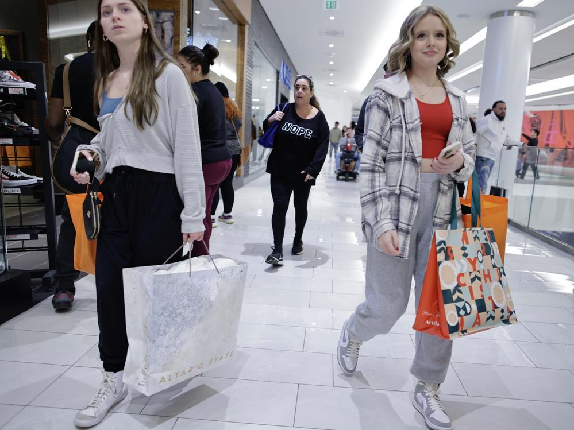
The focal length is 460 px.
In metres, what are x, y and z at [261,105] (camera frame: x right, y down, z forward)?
(-0.69, -2.90, 12.15)

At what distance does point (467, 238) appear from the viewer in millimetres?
1616

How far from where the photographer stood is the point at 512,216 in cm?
689

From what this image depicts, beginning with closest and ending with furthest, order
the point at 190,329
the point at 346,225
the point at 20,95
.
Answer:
the point at 190,329 < the point at 20,95 < the point at 346,225

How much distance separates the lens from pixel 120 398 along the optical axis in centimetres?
188

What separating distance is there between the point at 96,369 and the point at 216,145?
1.49 metres

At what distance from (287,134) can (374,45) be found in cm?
1123

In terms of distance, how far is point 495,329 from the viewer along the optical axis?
9.26ft

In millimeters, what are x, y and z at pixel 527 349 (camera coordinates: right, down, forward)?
(1354, 759, 2575)

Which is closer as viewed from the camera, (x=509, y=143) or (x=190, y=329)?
(x=190, y=329)

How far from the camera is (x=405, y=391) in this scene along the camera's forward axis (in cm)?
207

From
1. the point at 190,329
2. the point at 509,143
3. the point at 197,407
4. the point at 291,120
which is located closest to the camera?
the point at 190,329

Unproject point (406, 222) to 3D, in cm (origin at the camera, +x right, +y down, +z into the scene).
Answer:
(44, 3, 169)

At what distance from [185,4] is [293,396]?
5.09m

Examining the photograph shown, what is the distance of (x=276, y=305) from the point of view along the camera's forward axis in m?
3.02

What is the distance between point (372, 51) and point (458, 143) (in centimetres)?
1451

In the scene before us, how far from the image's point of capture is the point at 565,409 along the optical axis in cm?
199

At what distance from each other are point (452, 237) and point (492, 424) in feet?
2.80

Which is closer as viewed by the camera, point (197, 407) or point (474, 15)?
point (197, 407)

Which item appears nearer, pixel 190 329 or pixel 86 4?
pixel 190 329

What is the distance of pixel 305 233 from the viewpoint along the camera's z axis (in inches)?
210

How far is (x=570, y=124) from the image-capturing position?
82.4ft

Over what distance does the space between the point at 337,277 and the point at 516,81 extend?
6673 mm
